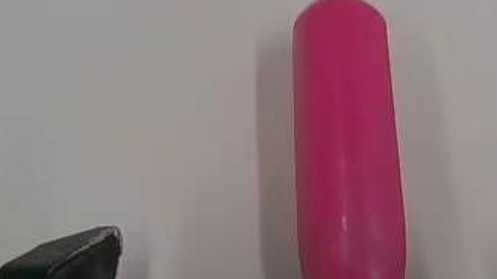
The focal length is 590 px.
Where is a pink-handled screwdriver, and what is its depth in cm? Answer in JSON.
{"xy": [346, 143], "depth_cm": 11.4}
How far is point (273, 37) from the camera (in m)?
0.14
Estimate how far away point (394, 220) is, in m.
0.11
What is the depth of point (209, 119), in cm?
13.2
